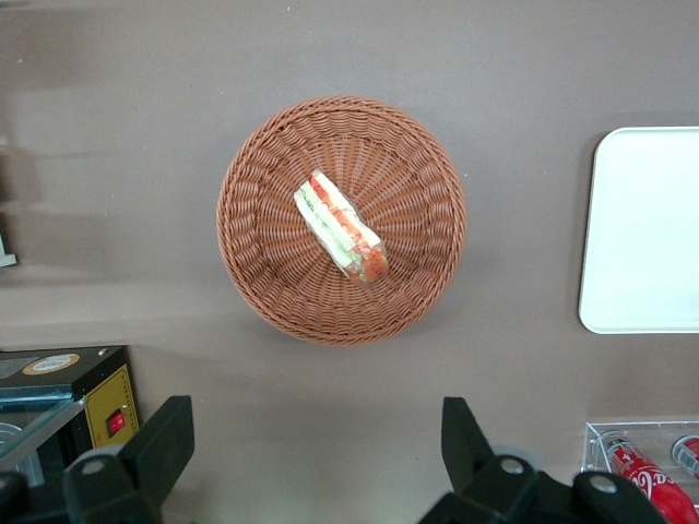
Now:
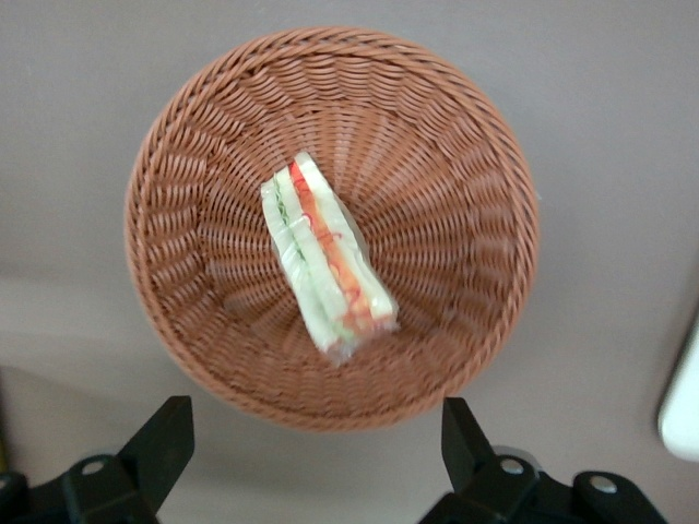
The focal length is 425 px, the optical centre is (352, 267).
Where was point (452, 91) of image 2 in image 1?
[397, 120]
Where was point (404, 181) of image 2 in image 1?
[380, 178]
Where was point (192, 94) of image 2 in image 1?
[250, 145]
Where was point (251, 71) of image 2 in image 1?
[282, 127]
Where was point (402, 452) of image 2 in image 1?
[411, 365]
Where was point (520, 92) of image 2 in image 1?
[440, 114]
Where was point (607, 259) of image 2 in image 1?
[518, 208]
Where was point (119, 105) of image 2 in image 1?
[200, 160]
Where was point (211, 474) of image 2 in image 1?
[280, 404]
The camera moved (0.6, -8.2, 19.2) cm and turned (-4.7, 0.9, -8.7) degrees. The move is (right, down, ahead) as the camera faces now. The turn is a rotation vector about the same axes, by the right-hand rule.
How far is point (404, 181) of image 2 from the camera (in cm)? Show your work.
In image 1: (380, 178)
Lens distortion: small
Without the rotation = (380, 178) rotated by (4.7, -0.9, 8.7) degrees = (390, 146)
Parallax in y = 146 − 181 = -35 px
Pixels from centre = 146 − 267 = -121 px
Depth = (focal length × move down − pixels from centre × move ahead) / parallax = (425 × (-8.2) − (-121) × 19.2) / (-35) = (-3485 − (-2323.2)) / (-35) = -1161.8 / (-35) = 33.2 cm
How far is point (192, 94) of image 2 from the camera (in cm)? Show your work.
In image 1: (250, 145)
Lens distortion: small
Without the rotation = (250, 145) rotated by (4.7, -0.9, 8.7) degrees = (263, 91)
Parallax in x = 263 − 192 = 71 px
Pixels from centre = 263 − 352 = -89 px
Depth = (focal length × move right − pixels from centre × move ahead) / parallax = (425 × 0.6 − (-89) × 19.2) / 71 = (255 − (-1708.8)) / 71 = 1963.8 / 71 = 27.7 cm
